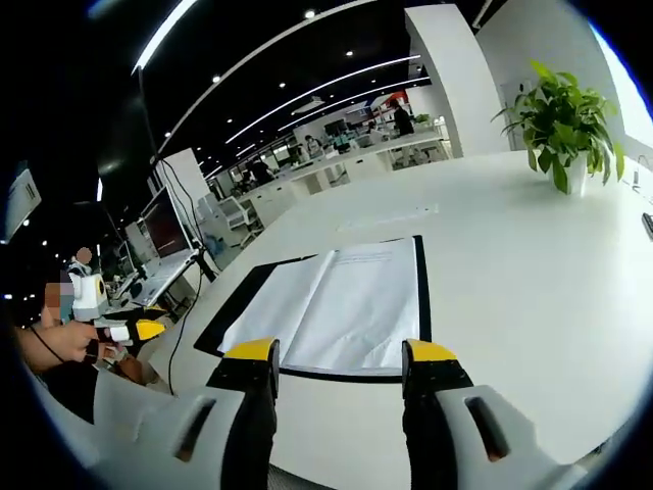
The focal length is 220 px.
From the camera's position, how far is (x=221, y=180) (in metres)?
4.76

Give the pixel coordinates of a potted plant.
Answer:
(566, 127)

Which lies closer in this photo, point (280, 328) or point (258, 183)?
point (280, 328)

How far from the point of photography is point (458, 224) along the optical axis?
0.43 metres

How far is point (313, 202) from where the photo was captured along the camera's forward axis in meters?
1.08

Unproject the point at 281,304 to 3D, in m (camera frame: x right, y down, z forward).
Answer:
(-0.109, 0.111, 0.412)

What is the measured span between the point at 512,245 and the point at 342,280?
33.4 cm

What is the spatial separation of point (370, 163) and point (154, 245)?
2.24m

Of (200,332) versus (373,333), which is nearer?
(373,333)

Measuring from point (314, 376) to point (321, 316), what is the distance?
0.10m

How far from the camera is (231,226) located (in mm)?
3168

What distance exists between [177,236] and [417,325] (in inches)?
28.88

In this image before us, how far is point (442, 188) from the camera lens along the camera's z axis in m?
0.64

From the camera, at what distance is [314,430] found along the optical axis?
7.08 inches

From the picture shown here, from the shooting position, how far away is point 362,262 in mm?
424

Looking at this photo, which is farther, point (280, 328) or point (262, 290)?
point (262, 290)

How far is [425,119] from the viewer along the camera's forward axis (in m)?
4.15

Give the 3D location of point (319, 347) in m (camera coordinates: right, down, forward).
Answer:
(-0.022, 0.137, 0.278)
